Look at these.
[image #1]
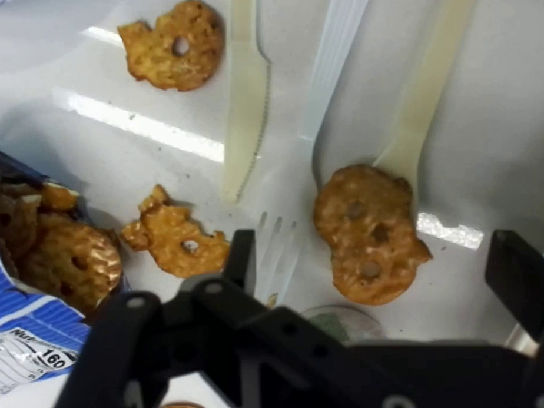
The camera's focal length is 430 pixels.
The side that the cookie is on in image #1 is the left.
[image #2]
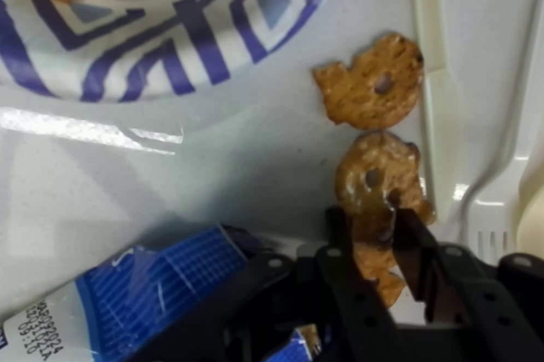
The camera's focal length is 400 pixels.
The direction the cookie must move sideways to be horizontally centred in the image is left.
